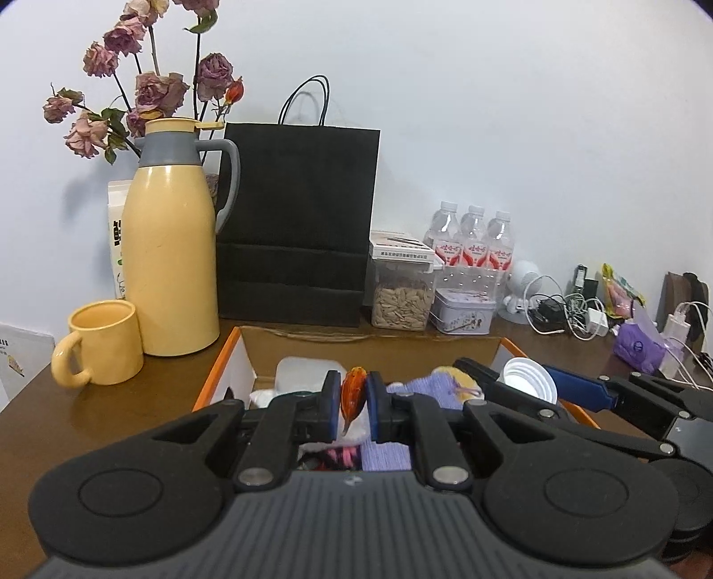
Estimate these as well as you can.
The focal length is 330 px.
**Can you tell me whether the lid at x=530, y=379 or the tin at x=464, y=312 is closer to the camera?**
The lid

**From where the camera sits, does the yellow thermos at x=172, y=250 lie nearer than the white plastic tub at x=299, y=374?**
No

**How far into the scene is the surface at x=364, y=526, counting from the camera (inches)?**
1.8 in

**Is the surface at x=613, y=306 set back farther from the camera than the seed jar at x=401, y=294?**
Yes

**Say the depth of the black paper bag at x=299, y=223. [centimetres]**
51.1 cm

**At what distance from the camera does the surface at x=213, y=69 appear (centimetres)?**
34.9 cm

